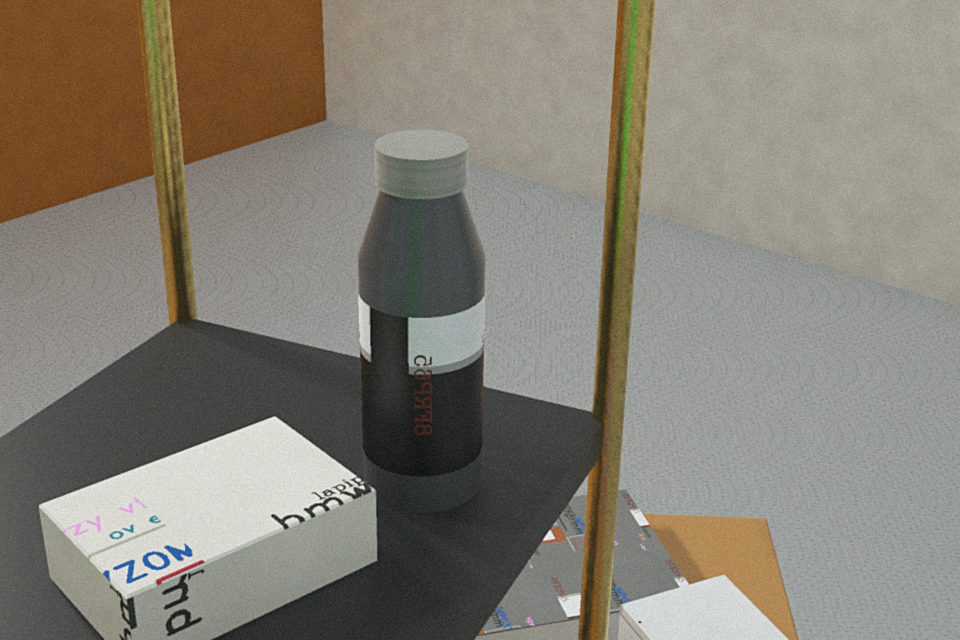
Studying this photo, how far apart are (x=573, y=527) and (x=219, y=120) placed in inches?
118.74

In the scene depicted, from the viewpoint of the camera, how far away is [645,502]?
218.4 cm

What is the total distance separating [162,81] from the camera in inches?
21.09

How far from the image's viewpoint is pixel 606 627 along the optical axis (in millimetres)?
559

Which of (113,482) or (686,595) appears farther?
(686,595)

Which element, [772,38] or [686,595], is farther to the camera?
[772,38]

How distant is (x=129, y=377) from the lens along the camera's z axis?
538 millimetres

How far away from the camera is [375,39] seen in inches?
148.23

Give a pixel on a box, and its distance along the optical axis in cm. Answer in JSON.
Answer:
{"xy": [209, 536], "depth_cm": 39.2}

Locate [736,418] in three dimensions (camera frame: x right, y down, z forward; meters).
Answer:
(0.479, 0.184, 2.436)

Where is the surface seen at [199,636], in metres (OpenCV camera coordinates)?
(-0.084, 0.094, 0.389)

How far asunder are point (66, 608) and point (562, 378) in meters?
2.178

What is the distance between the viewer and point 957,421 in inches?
96.05

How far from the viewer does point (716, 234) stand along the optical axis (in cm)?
324.0

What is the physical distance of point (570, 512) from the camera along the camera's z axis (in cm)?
87.2

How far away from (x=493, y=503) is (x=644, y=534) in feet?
1.348

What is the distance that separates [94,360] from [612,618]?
2006 millimetres

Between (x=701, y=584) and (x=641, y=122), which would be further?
(x=701, y=584)
